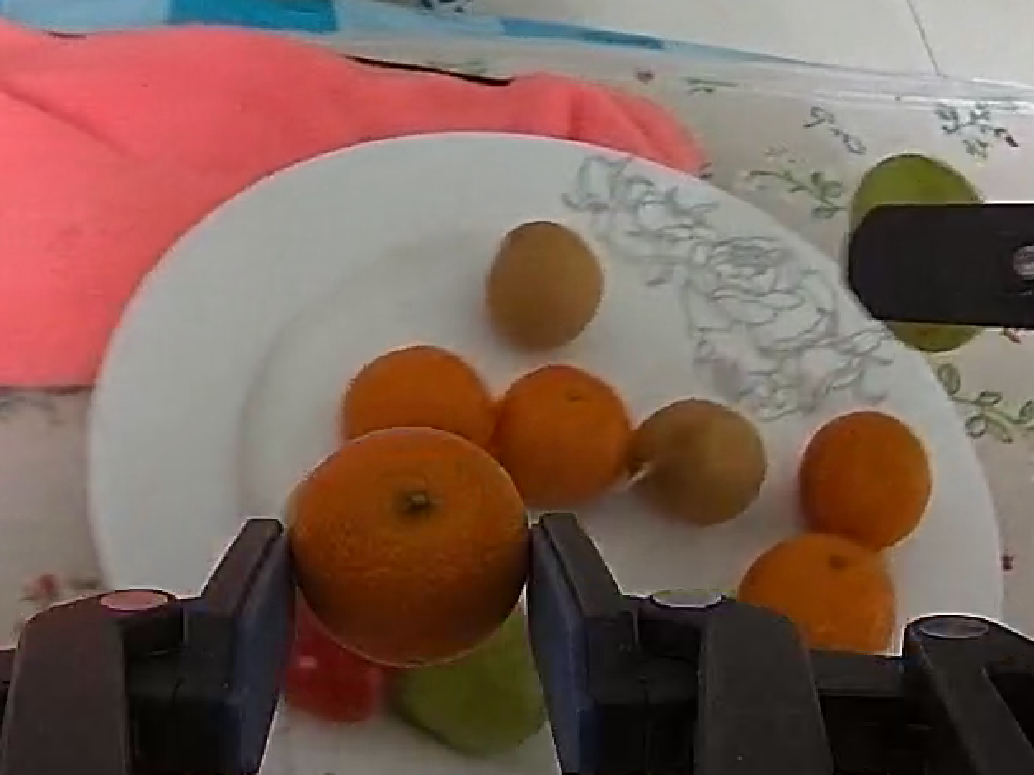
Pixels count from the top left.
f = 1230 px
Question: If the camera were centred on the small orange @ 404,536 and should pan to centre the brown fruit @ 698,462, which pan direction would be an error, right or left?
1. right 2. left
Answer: 2

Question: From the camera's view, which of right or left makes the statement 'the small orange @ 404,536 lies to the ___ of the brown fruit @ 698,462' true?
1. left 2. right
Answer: 1

